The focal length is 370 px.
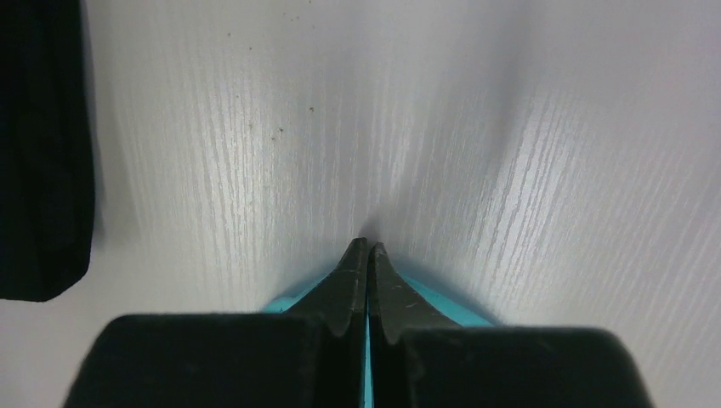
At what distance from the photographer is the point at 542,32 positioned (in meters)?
0.115

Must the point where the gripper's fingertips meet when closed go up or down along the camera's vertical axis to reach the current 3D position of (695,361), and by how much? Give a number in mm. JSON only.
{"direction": "down", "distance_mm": 49}

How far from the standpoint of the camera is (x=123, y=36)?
0.125 m

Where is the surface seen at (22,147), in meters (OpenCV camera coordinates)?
(-0.115, -0.019, 0.121)

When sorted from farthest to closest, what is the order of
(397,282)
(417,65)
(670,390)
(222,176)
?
(670,390) > (222,176) > (417,65) > (397,282)

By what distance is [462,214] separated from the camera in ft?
0.461

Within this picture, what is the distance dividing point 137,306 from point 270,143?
4.21 inches

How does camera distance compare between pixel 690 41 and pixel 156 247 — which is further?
pixel 156 247

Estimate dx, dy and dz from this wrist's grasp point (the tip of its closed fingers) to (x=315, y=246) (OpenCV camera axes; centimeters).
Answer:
(-2.1, -0.2, 0.2)

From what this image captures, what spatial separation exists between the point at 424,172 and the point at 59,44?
13.0 centimetres

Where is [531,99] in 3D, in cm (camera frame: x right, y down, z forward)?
(5.5, -3.5, 12.3)

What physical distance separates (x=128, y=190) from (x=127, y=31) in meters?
0.060

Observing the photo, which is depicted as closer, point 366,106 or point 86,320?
point 366,106

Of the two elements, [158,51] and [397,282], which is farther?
[158,51]

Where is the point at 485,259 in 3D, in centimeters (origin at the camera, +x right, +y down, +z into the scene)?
(4.8, 2.2, 14.7)

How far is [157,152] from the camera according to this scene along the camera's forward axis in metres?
0.141

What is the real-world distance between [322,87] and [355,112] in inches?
0.56

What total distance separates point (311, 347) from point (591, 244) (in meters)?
0.140

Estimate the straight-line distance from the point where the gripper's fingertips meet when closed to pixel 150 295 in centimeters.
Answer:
10.4

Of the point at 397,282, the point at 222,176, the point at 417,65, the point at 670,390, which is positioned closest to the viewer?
the point at 397,282

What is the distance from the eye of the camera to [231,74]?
127 mm

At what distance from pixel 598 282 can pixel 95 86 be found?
0.207 m

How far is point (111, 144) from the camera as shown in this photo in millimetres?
141

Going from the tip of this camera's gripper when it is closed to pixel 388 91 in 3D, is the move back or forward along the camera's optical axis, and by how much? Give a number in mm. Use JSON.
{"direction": "back", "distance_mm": 24}

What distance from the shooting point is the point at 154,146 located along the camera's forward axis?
0.140m

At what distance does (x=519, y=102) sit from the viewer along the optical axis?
0.123m

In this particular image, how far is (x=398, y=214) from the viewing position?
0.468 ft
